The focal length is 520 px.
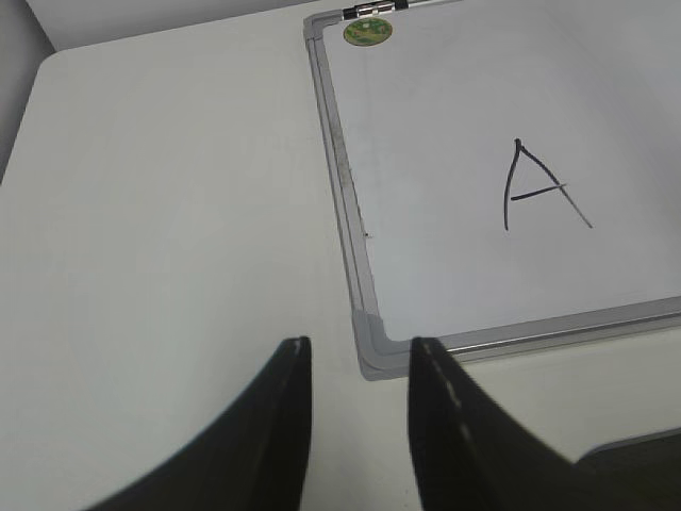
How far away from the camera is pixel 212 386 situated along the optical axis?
35.2 cm

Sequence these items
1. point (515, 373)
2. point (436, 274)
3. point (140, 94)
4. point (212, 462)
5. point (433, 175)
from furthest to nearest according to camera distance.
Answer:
point (140, 94), point (433, 175), point (436, 274), point (515, 373), point (212, 462)

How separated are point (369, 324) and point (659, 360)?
184mm

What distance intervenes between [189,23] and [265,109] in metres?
0.229

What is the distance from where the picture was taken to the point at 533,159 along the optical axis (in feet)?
1.449

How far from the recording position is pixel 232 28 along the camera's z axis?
0.625m

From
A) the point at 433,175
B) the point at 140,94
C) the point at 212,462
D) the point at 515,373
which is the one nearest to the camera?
the point at 212,462

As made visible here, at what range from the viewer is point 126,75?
58.8 centimetres

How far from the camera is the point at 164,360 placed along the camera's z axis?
0.368 metres

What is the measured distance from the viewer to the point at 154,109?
0.544 m

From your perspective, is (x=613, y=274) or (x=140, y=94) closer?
(x=613, y=274)

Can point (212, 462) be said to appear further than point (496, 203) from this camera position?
No

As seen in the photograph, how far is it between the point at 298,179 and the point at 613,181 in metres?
0.257

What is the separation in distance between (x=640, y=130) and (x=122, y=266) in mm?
444

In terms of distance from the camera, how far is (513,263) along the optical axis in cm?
38.1

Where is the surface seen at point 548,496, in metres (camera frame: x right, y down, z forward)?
(0.025, 0.031, 0.063)

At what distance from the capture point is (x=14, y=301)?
41.2cm

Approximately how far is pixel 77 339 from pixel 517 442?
1.250ft

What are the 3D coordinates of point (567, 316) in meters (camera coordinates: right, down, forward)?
(0.152, 0.053, 0.352)

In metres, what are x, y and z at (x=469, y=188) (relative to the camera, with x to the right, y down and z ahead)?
(0.106, -0.040, 0.429)

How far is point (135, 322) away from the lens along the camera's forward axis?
0.389 m

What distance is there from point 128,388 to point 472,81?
0.403 meters

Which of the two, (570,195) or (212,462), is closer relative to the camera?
(212,462)
